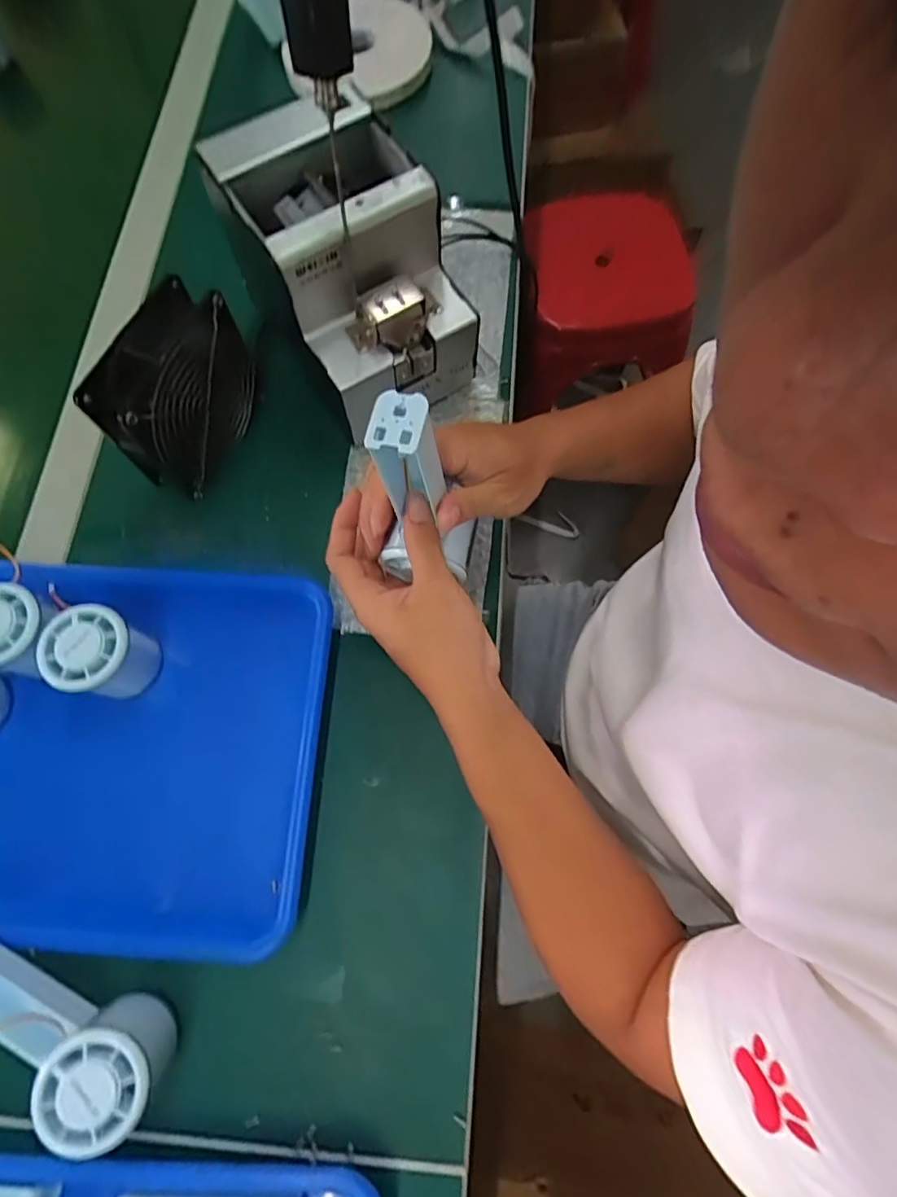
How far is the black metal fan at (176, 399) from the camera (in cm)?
43.6
